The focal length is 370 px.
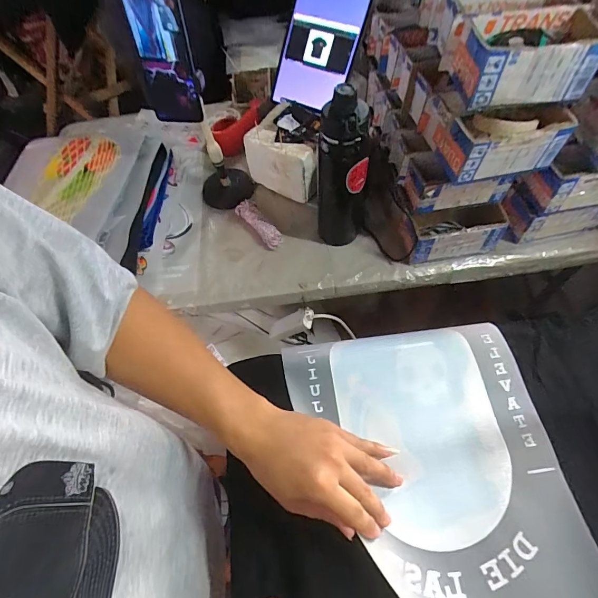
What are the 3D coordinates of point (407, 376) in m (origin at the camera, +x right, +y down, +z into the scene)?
(0.126, 0.090, 0.429)

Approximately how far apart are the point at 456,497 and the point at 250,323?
2.217ft

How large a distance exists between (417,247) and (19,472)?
0.585 meters

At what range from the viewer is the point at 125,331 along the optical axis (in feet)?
1.144

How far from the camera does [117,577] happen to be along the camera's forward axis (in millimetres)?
252

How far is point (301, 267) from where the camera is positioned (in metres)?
0.692

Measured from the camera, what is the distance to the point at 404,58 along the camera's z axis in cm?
59.3

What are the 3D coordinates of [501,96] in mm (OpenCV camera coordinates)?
(263, -263, 482)

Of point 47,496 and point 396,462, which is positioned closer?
point 47,496

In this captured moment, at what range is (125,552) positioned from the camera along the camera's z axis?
0.265 meters

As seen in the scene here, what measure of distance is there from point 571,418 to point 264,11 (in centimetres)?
133.6

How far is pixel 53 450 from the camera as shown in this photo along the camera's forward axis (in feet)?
0.664

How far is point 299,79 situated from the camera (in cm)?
75.3

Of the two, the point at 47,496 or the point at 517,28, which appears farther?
the point at 517,28

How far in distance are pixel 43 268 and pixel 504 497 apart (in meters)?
0.452

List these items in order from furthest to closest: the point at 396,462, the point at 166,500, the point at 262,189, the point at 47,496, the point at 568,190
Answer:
the point at 262,189 > the point at 568,190 > the point at 396,462 > the point at 166,500 > the point at 47,496

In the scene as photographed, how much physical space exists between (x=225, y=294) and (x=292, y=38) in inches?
19.75

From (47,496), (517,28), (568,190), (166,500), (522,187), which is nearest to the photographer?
(47,496)

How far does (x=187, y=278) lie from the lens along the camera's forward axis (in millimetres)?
699

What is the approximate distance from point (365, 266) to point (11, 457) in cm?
57.9

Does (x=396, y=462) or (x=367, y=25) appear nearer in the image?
(x=396, y=462)

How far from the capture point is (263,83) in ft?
2.947

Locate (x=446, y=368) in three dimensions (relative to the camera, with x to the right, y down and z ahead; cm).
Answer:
(17.1, 8.0, 42.8)
